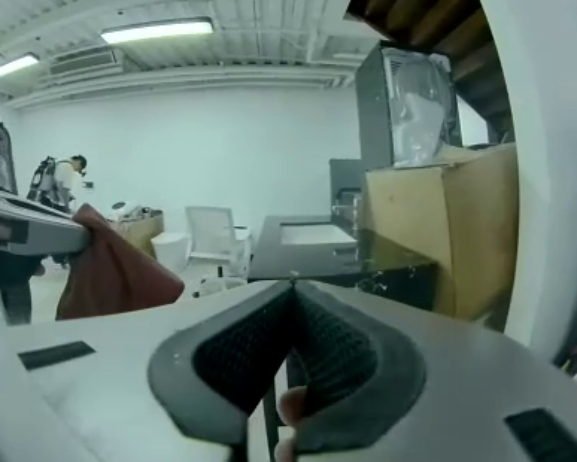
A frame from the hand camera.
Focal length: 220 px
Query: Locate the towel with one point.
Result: <114, 273>
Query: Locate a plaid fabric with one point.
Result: not in the image
